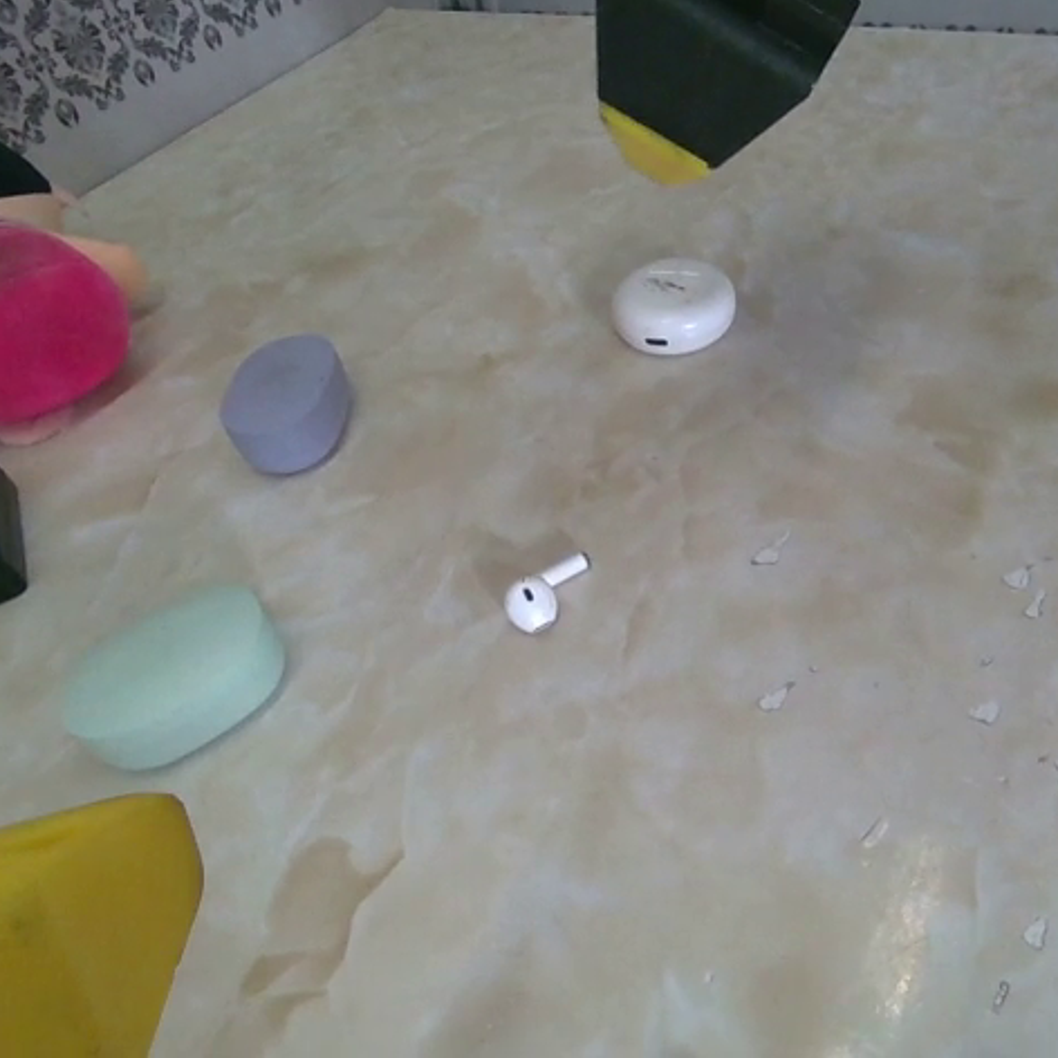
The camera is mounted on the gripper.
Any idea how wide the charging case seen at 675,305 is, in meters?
About 0.048 m, judging by the image.
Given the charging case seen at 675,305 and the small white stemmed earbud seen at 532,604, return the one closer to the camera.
Going with the small white stemmed earbud.
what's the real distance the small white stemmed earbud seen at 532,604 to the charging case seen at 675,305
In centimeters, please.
Somewhere around 14.0 cm.
